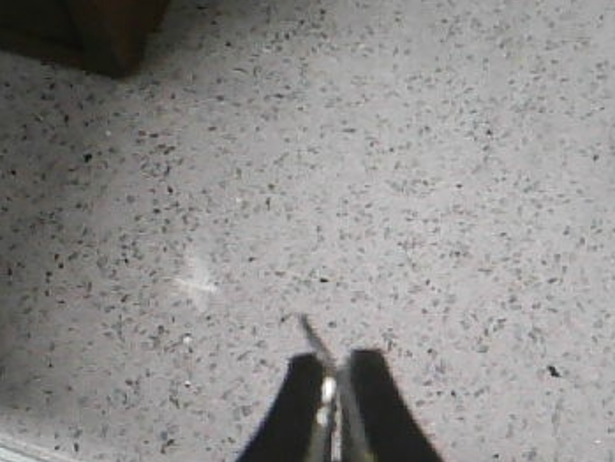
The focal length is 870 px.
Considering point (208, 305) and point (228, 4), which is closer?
point (208, 305)

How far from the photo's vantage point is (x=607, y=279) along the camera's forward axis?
0.266m

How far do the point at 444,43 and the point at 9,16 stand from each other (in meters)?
0.149

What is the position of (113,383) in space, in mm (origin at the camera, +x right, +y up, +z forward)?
(-57, -45, 261)

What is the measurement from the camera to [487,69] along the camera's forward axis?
301 mm

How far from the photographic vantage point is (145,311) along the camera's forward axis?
0.885ft

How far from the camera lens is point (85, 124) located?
29.9 centimetres

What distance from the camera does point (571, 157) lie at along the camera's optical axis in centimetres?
28.4

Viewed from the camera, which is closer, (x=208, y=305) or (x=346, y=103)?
(x=208, y=305)

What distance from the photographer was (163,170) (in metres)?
0.290

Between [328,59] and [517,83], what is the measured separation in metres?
0.067

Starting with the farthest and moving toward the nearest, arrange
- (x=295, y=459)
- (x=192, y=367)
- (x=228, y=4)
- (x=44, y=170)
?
(x=228, y=4)
(x=44, y=170)
(x=192, y=367)
(x=295, y=459)

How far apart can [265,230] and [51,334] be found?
0.072 meters

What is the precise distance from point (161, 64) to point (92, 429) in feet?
0.417

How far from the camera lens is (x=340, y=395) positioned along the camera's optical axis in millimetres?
106

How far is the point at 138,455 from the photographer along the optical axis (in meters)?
0.252

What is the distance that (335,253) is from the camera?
27.5cm

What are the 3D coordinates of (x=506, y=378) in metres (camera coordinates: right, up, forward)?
(0.058, -0.043, 0.256)

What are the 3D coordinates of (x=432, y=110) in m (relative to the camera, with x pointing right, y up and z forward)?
(0.043, 0.041, 0.295)

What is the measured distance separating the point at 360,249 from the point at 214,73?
85 millimetres

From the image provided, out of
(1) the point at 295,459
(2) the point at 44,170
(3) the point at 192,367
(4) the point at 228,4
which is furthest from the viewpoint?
(4) the point at 228,4

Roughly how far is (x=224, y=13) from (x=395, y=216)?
0.336ft
